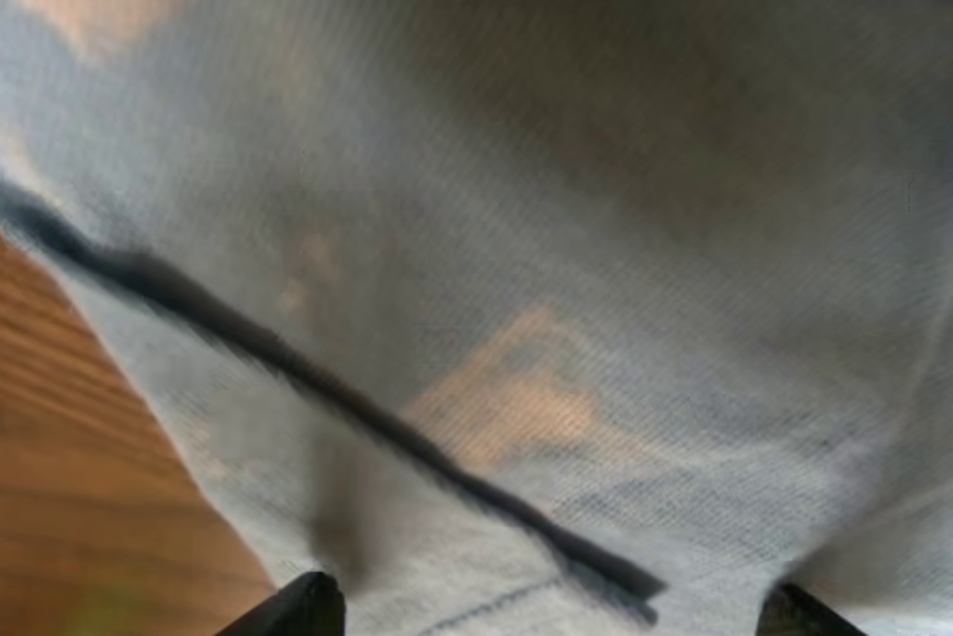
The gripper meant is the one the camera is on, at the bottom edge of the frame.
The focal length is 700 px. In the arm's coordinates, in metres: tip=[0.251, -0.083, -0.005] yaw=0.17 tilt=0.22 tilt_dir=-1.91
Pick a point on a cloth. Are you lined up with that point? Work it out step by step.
Cloth: at (634, 298)
Going straight down, the gripper lands at: (550, 592)
Error right in the image ~ 0.008 m
Error up in the image ~ 0.048 m
Image right, in the arm's axes = (cos(yaw), sin(yaw)) = (cos(0.17), sin(0.17)) = (0.986, 0.169)
Image up, in the arm's axes = (-sin(yaw), cos(yaw)) = (-0.169, 0.986)
Move = error right * image right + error up * image up = 0.008 * (0.986, 0.169) + 0.048 * (-0.169, 0.986) = (0.000, 0.049) m
New position = tip + move = (0.251, -0.083) + (0.000, 0.049) = (0.251, -0.034) m
Length of the move = sqrt(0.000**2 + 0.049**2) = 0.049 m
Lined up (within 0.02 m)? 0.049 >= 0.02, so no
